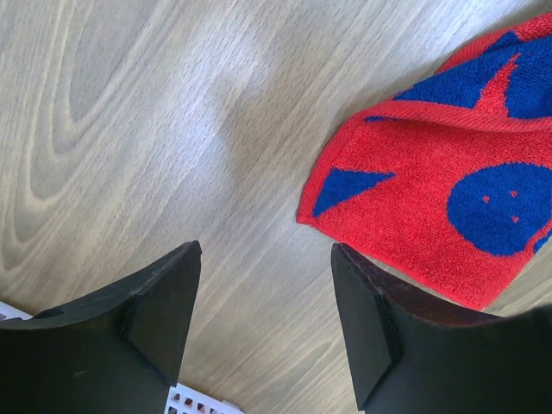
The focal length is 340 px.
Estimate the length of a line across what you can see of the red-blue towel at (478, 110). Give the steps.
Actual span ≈ 13.0 cm
Edge pixels: (398, 269), (522, 24)
Apparent span = √((522 - 398)² + (269 - 24)²) = 275 px
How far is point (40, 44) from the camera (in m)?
0.164
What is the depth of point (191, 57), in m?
0.165
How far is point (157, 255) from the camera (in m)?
0.214
